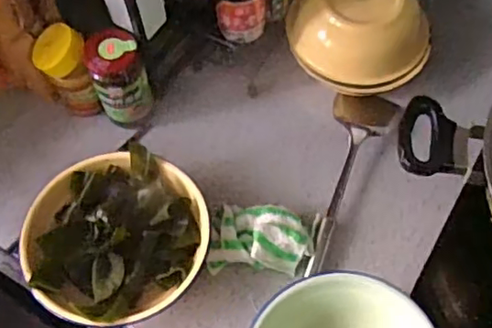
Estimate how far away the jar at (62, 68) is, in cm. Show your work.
Edge pixels: (56, 22), (81, 116)
True span: about 12.5 cm
Span in the image = sqrt((81 - 56)^2 + (116 - 22)^2) = 97 px
Focal length: about 590 px
Distance = focal length * true span / span in the image = 590 * 12.5 / 97 = 76.0 cm
